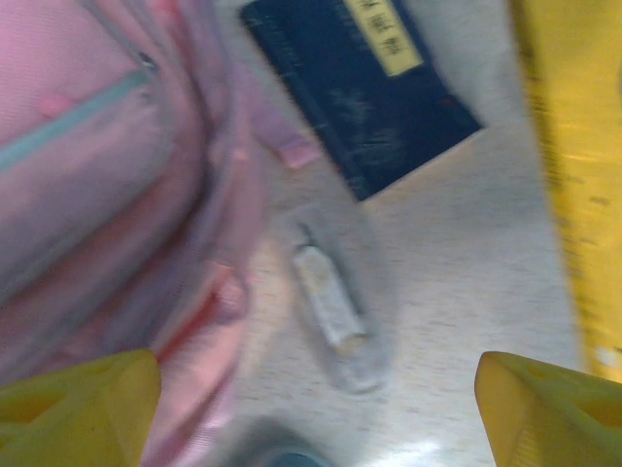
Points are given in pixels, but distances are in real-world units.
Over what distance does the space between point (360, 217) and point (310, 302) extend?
80 millimetres

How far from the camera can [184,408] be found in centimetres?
19.1

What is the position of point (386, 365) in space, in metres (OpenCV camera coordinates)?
(0.054, 0.094, 0.270)

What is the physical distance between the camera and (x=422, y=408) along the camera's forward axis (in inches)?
10.57

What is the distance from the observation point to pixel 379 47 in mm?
317

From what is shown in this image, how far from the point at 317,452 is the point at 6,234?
21.4cm

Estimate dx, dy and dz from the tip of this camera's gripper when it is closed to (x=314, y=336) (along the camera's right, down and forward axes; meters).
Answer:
(0.001, 0.036, 0.165)

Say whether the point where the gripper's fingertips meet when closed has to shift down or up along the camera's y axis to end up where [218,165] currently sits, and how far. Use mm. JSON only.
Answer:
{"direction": "up", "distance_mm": 71}

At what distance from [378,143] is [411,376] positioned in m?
0.178

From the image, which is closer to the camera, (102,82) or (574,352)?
(102,82)

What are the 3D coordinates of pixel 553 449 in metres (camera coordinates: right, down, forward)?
(0.042, 0.037, 0.065)

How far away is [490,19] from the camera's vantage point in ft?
1.270

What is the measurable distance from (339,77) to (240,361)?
0.749ft

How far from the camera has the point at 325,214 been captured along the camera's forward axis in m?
0.285

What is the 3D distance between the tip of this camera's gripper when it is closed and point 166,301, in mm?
112

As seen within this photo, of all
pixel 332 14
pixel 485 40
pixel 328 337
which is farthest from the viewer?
pixel 485 40

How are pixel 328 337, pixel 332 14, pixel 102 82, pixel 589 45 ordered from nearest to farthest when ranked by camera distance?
pixel 589 45, pixel 102 82, pixel 328 337, pixel 332 14

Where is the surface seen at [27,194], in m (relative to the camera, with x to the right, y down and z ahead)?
(-0.136, -0.019, 0.179)

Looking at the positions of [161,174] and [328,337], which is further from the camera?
[328,337]

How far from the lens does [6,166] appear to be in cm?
17.9

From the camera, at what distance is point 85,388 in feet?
0.233

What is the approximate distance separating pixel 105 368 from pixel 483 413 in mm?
88

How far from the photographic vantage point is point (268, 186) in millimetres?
279

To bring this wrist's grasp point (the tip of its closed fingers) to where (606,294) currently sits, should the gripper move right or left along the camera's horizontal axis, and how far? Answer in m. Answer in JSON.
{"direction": "right", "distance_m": 0.103}

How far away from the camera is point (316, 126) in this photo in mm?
293

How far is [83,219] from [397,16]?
0.292m
